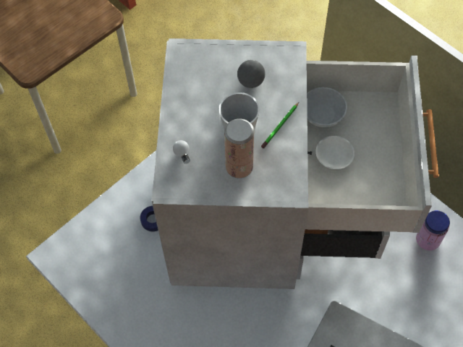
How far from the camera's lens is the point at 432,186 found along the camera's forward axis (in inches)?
96.54

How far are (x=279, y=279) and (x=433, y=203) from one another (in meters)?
0.455

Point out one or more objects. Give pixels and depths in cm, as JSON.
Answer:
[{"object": "bowl", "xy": [335, 152], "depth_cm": 165.5}, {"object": "jar", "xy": [433, 230], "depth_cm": 177.4}]

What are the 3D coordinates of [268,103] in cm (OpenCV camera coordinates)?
(7.4, -14.1, 155.9)

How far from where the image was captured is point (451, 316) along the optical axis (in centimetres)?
178.6

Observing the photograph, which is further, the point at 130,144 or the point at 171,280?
the point at 130,144

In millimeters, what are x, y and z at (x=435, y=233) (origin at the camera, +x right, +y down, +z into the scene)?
(469, 137, 1779)

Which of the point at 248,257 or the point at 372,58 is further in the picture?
the point at 372,58

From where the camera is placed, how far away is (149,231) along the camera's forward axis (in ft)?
6.226

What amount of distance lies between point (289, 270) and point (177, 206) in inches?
14.94

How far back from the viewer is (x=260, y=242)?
159.2cm

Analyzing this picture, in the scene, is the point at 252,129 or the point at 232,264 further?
the point at 232,264

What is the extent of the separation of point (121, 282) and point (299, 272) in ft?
1.385

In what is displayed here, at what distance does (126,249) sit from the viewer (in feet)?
6.155

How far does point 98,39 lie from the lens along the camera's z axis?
2.657 meters

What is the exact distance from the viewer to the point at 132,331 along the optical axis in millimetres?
1777

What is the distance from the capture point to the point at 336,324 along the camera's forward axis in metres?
1.766

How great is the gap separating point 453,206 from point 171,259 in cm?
112.1
